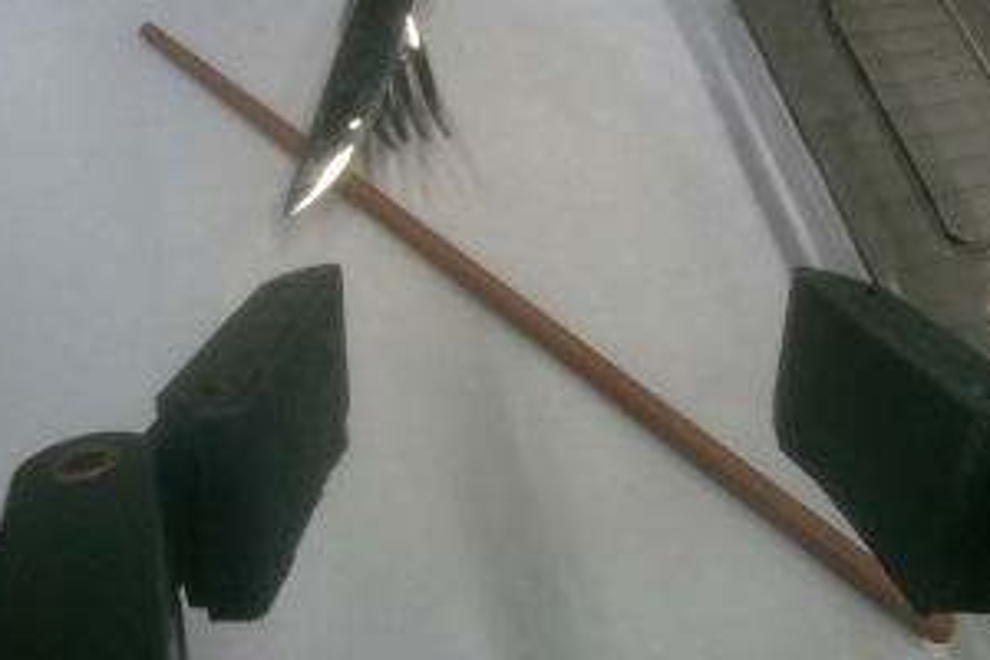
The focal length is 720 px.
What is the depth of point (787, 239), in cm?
20.6
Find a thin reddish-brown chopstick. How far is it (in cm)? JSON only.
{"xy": [704, 453], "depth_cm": 17.5}
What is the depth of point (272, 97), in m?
0.19
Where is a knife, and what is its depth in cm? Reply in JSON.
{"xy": [361, 74], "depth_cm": 19.1}
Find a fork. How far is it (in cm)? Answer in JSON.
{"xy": [414, 113], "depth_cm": 19.7}
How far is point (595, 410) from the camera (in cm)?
17.7
